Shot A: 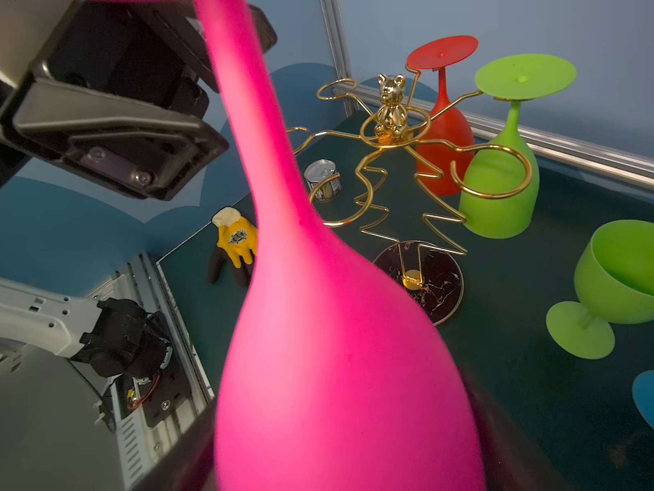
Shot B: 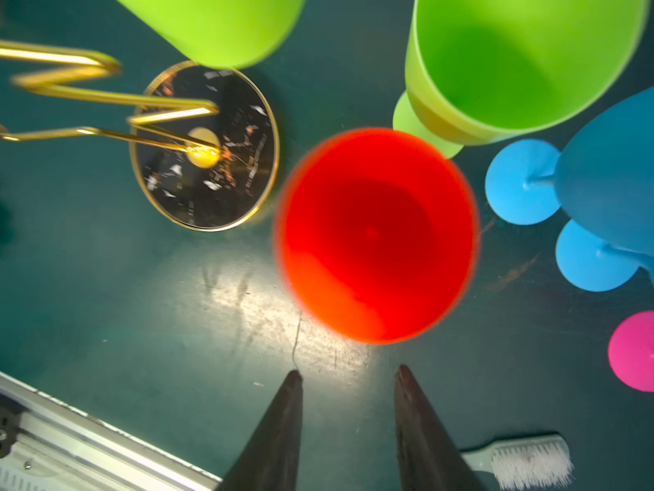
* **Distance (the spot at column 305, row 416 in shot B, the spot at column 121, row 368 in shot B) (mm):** 231
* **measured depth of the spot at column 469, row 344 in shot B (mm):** 281
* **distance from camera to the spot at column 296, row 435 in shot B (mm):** 88
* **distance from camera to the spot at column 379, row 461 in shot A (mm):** 53
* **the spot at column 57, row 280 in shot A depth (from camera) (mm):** 674
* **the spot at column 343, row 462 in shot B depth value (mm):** 329
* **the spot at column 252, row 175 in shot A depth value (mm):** 61
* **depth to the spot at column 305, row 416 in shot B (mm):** 328
